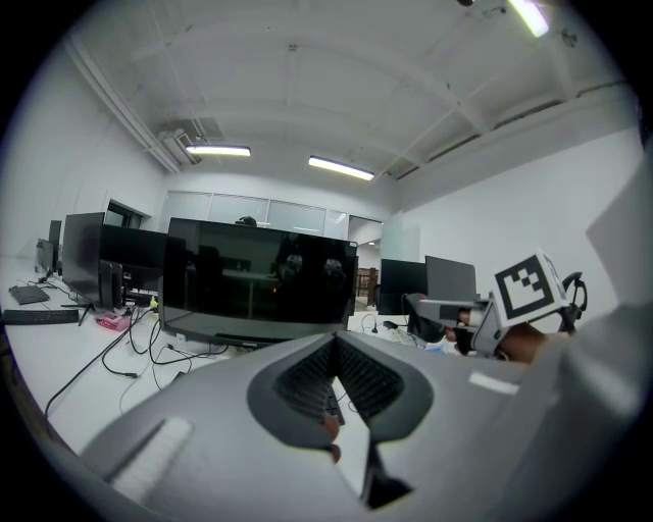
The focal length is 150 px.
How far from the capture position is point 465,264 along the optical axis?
76.1 cm

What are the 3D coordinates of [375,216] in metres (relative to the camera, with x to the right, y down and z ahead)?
(1.072, -0.998, 3.413)

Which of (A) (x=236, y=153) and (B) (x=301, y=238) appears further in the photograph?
(A) (x=236, y=153)

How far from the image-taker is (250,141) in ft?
8.70

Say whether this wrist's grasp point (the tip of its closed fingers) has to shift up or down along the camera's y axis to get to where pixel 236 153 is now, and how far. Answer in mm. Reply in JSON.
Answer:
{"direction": "up", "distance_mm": 1792}

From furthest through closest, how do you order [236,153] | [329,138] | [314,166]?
1. [314,166]
2. [329,138]
3. [236,153]

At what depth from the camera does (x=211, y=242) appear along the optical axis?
380mm

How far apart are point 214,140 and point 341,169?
2843 millimetres

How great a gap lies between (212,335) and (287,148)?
145.78 inches

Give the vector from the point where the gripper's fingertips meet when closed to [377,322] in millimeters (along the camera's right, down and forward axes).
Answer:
(330, 400, 919)

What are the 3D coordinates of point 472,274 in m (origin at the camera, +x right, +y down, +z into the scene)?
(0.935, 0.100, 0.787)

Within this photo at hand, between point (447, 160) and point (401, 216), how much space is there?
1.42 m

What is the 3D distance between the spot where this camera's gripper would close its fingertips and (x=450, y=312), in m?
0.16

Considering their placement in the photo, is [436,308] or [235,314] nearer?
[436,308]

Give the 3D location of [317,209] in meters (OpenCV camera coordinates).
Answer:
(-0.242, -1.026, 3.047)

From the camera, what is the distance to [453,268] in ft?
2.31

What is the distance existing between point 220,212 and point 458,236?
4117 mm

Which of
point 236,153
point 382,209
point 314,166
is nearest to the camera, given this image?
point 236,153

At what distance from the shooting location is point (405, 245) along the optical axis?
295.9 cm

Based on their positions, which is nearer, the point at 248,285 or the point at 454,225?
the point at 248,285

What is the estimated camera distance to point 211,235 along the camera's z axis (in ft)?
1.25

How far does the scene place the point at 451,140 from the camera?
75.73 inches

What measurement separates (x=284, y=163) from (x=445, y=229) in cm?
332.5

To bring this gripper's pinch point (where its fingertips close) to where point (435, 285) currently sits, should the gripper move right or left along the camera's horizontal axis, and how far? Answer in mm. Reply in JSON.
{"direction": "right", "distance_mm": 488}

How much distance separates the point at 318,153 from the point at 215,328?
3645 millimetres

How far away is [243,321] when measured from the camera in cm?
40.2

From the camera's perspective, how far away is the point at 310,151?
9.862ft
